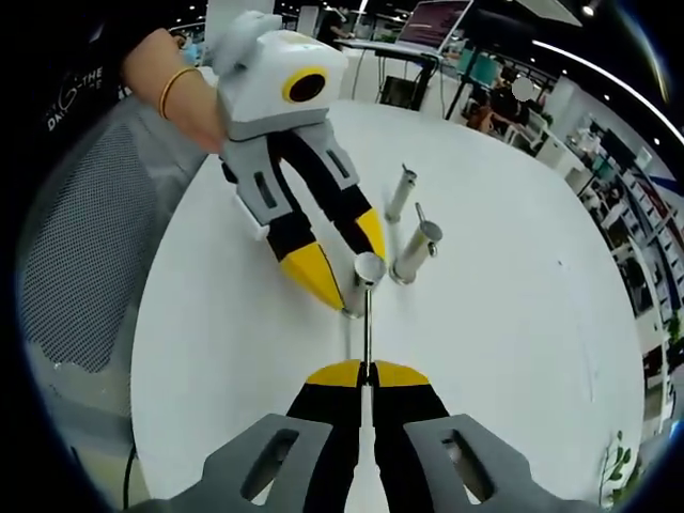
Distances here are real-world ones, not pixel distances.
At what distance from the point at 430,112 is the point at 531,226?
190.9 cm

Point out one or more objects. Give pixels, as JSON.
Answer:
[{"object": "thin cotter pin", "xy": [369, 321]}]

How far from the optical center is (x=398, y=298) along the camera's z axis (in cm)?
19.8

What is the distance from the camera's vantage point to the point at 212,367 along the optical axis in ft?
0.445

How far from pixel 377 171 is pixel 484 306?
0.729ft

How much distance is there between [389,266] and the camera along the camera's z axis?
0.706ft

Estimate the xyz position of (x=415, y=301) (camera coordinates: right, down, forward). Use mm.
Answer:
(53, 37, 199)

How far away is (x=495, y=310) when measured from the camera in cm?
20.9

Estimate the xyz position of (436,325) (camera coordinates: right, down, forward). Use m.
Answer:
(0.072, 0.058, 0.190)

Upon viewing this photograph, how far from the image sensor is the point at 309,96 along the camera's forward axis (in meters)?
0.104

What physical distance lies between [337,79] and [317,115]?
3.7 cm

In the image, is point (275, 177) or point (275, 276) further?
point (275, 276)

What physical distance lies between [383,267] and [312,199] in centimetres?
15.1

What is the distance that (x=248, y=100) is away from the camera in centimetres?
8.7

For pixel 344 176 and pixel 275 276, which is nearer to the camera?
pixel 344 176

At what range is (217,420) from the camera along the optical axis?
0.113m

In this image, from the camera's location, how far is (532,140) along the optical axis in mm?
2318

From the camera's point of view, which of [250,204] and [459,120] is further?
[459,120]
